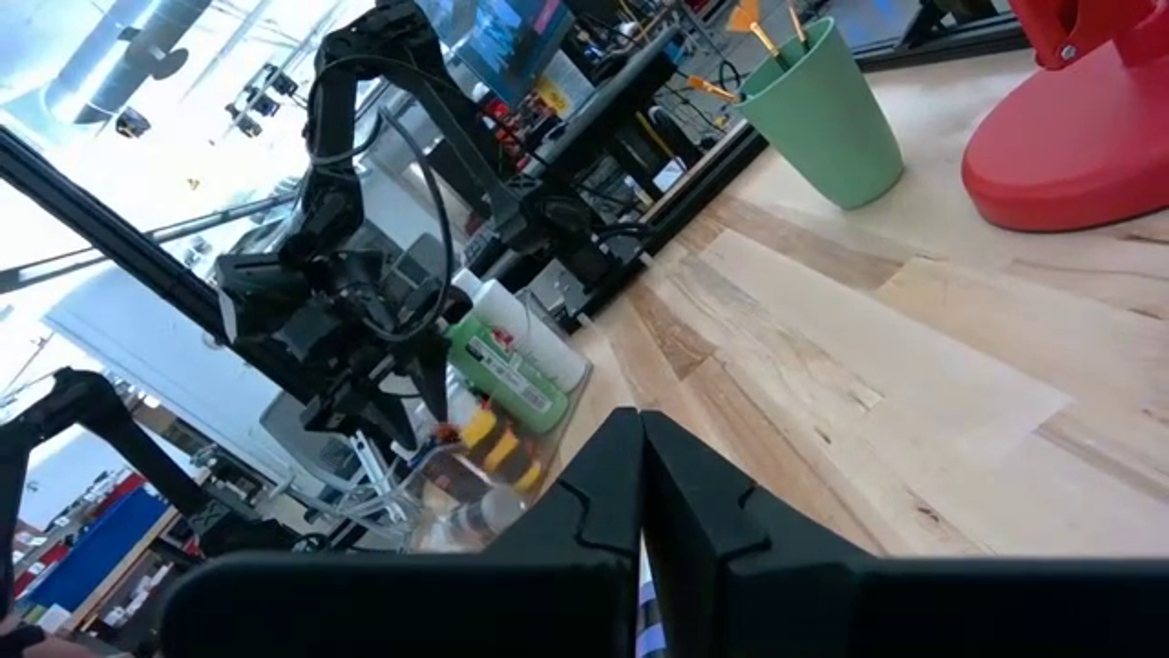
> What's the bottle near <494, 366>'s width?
49 mm
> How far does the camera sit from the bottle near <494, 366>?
572 mm
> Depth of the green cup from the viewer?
408 mm
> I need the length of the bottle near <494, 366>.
138 mm
